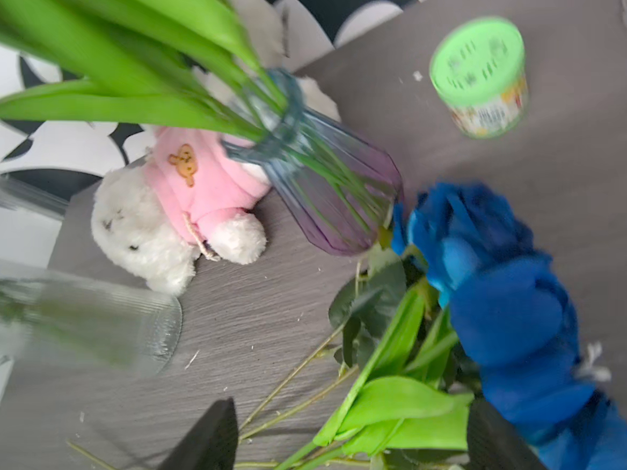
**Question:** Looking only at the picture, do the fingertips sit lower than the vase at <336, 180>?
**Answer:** Yes.

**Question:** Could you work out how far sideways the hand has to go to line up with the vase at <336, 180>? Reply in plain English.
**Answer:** The lateral move that lines the hand up with the vase at <336, 180> is 2.2cm to the left.

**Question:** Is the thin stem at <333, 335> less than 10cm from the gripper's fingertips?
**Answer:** no

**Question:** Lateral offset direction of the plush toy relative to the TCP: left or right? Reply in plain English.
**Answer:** Compared with the jaws, the plush toy is off to the left.

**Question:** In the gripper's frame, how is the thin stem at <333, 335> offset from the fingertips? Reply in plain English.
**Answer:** In the end effector's own frame, reaching the thin stem at <333, 335> takes a move of 2.8cm to the left, 12.3cm down and 15.3cm forward.

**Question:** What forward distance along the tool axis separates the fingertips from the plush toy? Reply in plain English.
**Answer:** For the fingertips to be even with the plush toy, the arm must advance 26.5cm.

